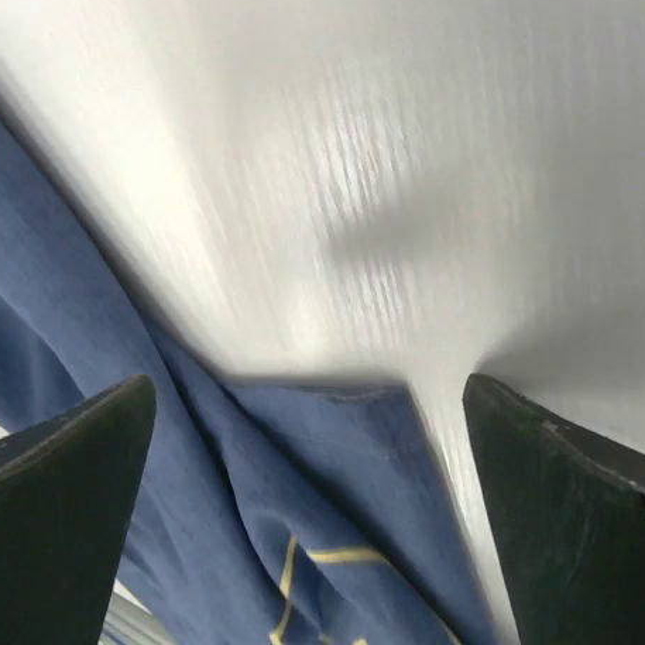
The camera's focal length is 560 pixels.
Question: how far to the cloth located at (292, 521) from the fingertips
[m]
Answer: 0.081 m

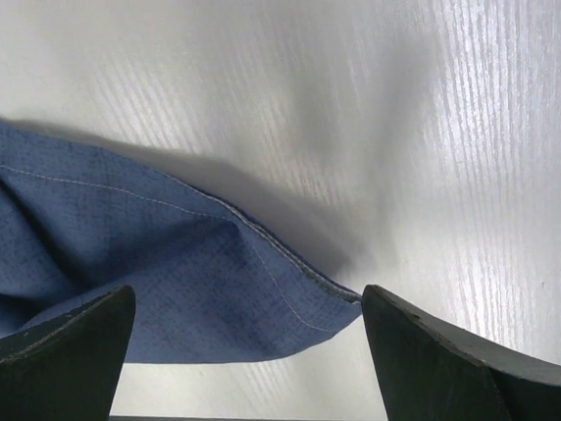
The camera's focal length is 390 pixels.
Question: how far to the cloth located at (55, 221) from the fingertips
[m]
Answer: 0.120 m

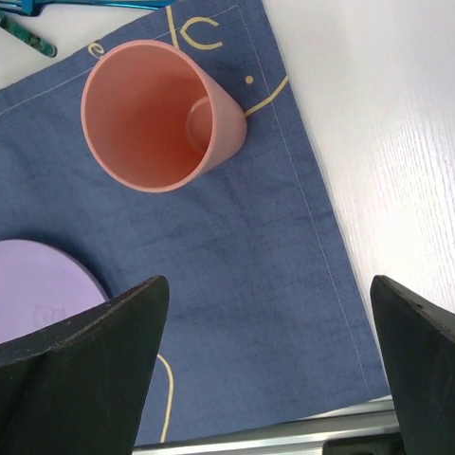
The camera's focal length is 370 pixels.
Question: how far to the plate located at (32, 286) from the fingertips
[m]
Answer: 0.371 m

